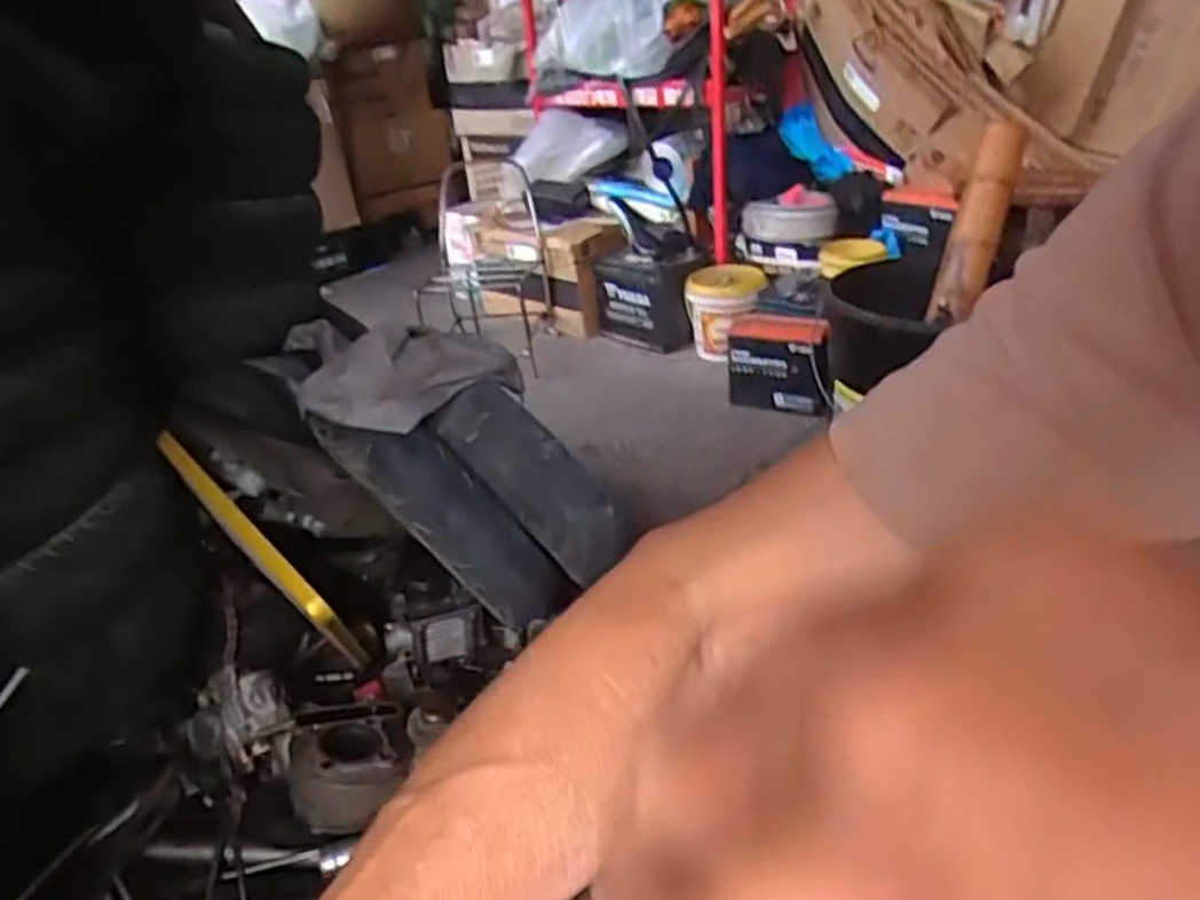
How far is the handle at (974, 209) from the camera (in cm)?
112.9
